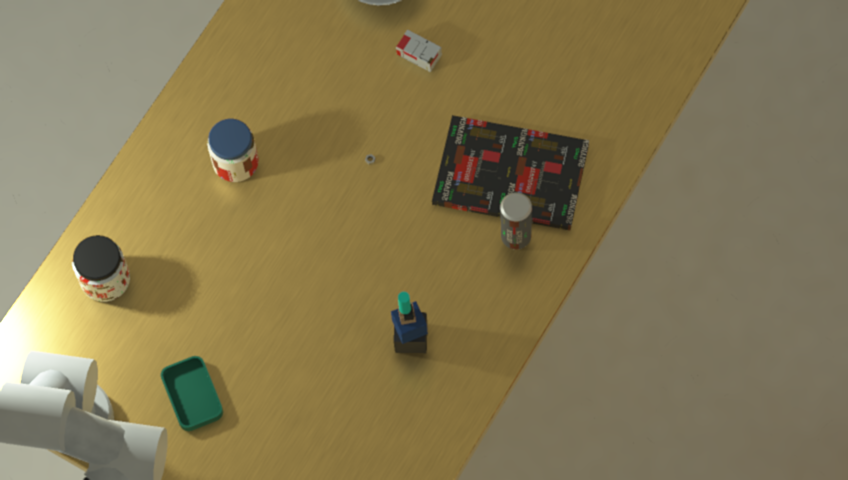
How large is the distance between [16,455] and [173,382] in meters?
0.96

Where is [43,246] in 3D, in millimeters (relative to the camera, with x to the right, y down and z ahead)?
(-804, 14, 5375)

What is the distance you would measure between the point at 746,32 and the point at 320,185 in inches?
54.88

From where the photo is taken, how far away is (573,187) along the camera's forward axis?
14.610 feet

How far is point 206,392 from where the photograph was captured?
434.5 centimetres

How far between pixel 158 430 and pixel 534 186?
0.82 meters

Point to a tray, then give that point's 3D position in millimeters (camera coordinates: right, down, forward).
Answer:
[191,393], at (-397, 262, 4346)

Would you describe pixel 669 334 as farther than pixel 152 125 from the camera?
Yes

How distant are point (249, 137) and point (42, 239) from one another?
3.620 ft

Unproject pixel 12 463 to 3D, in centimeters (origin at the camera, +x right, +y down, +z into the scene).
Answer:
(-84.0, 45.6, 519.2)

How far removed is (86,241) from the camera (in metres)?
4.35

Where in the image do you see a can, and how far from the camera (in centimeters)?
[516,220], 430.9 centimeters

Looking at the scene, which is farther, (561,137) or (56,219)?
(56,219)

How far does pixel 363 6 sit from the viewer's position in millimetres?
4625

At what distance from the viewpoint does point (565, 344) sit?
524.8 centimetres

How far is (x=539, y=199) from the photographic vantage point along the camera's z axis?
4.45 m

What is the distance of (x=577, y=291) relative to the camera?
5.29m

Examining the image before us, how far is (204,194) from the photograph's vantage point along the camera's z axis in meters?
4.49
